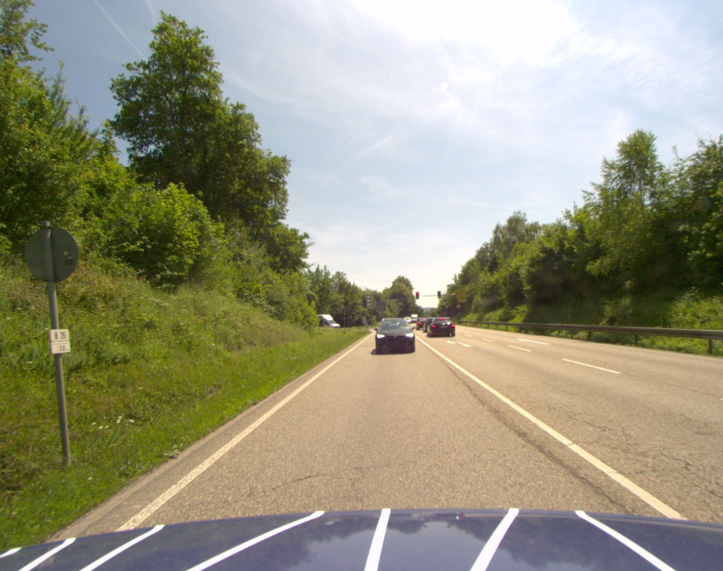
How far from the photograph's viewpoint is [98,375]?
20.8ft

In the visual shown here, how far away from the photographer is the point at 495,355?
14.2 metres

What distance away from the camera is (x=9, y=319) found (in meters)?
6.29

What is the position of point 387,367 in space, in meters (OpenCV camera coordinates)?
(0.88, 2.73, 12.19)

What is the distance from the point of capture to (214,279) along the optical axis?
18.0 m

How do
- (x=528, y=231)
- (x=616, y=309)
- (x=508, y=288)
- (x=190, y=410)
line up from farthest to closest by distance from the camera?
(x=528, y=231), (x=508, y=288), (x=616, y=309), (x=190, y=410)

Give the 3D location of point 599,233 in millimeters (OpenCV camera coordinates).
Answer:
(14038, -3040, 21623)

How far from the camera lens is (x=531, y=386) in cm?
803

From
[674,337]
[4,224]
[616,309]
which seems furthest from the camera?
[616,309]

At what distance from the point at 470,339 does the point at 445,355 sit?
10.2 m

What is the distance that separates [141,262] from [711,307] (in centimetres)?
2094

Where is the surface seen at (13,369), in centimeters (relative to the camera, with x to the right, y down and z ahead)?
(-471, 117, 541)

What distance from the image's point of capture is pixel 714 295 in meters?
15.4

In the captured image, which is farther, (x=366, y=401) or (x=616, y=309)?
(x=616, y=309)

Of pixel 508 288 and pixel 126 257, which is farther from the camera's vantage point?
pixel 508 288

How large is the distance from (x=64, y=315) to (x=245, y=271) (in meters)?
13.3

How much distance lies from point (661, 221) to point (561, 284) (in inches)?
461

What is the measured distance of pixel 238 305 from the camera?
16533 mm

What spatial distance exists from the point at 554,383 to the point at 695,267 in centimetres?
1480

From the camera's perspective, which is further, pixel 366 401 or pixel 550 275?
pixel 550 275

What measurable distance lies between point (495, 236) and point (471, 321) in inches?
1215

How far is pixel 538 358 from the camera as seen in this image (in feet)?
41.9

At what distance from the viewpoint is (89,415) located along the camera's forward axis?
17.4ft
